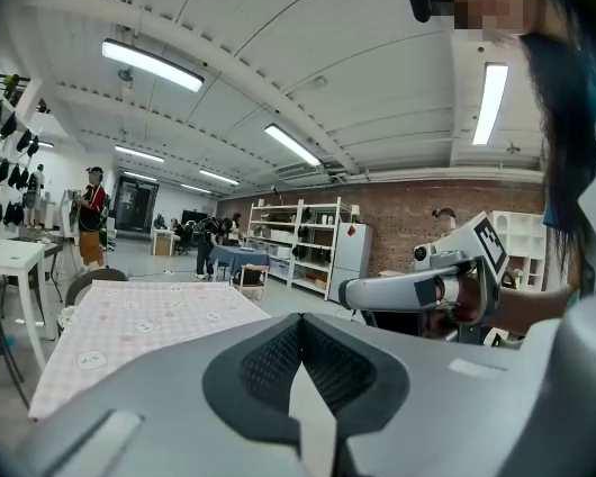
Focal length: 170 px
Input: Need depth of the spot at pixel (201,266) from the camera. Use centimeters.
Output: 322.4cm.
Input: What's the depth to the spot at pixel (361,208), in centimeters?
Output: 347.5cm.
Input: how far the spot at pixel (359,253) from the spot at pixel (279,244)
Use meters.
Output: 2.124m.
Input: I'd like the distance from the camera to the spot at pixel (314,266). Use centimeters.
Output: 343.8cm.
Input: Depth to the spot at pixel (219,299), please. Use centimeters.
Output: 76.3cm.
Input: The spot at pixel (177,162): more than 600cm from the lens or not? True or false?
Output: False.
